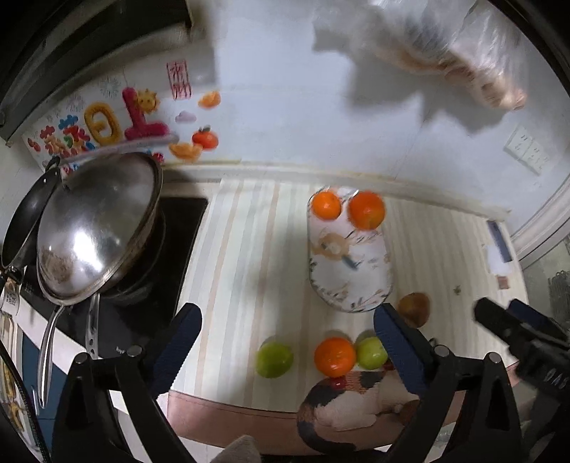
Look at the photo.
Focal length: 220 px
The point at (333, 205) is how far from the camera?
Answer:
Around 40.6 centimetres.
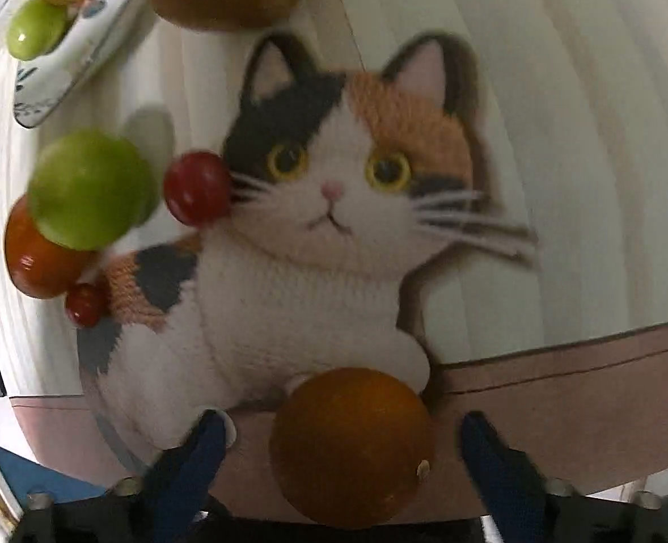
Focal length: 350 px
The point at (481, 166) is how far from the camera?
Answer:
Around 11.0 centimetres.
